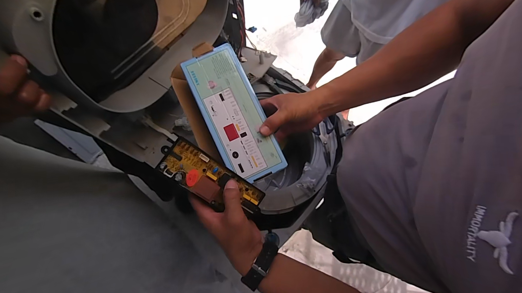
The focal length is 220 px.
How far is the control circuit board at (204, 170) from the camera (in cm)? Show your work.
Edges: (162, 147), (258, 212)
Real span ≈ 18.1 cm
Span in the image = √((258 − 162)² + (212 − 147)²) = 116 px
Depth = focal length × real span ÷ span in the image = 220 × 18.1 ÷ 116 = 34.3 cm
